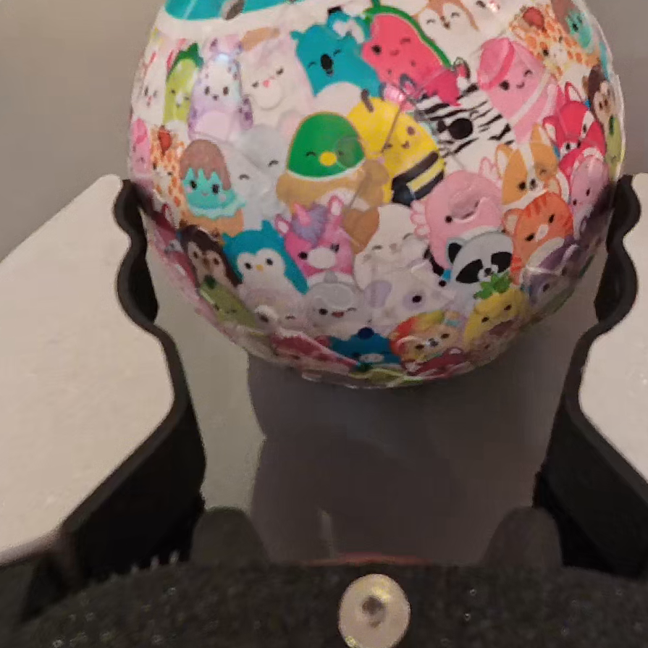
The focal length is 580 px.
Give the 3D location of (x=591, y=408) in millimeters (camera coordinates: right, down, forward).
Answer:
(33, 10, 71)

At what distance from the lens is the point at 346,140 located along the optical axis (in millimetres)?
97

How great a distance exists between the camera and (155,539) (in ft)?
0.26

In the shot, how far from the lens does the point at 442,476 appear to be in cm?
18.6

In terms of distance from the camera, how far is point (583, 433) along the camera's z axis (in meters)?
0.07

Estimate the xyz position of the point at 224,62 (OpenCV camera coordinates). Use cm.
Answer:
(-1.8, -4.8, 10.2)

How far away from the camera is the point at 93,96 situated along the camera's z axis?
0.964 feet

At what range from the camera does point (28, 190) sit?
0.27 m

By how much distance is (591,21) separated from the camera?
109mm

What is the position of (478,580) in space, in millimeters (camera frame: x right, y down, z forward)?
(14, 22, 56)

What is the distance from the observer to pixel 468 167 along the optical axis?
0.323 ft

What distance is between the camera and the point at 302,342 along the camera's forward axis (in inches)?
4.96
